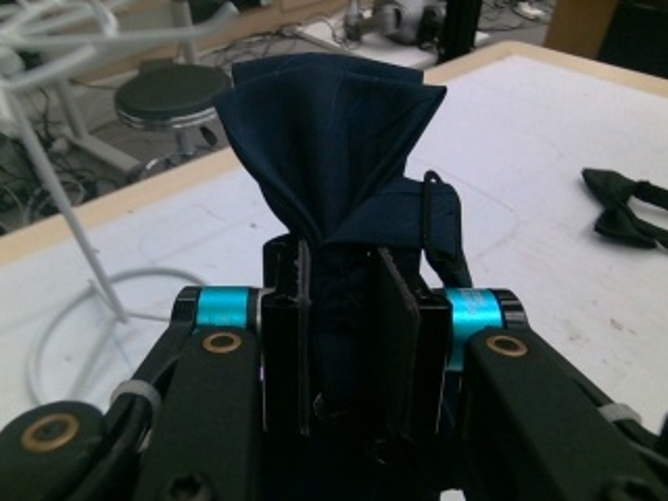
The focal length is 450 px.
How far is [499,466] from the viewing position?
0.210 ft

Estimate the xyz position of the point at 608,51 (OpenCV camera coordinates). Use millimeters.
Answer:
(1156, -845, 2009)

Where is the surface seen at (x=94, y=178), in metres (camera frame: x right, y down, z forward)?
(-0.854, -0.257, 1.538)

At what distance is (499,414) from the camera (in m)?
0.063

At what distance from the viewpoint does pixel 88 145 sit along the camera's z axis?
63.05 inches

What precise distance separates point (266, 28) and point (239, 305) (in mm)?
2966

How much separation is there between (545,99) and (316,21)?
2521mm

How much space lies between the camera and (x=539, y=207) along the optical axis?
0.417m

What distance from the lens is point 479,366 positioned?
0.071 metres

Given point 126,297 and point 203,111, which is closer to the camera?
point 126,297

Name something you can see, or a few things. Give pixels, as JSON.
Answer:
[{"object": "white wire rack", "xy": [9, 94]}, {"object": "dark navy bow tie", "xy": [332, 134]}]

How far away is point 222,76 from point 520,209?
1010 millimetres

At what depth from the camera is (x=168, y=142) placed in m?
1.734

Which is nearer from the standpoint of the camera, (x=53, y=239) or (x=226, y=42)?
(x=53, y=239)

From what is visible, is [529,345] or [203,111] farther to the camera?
[203,111]

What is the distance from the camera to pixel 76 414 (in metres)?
0.058

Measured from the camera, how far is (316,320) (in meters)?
0.094
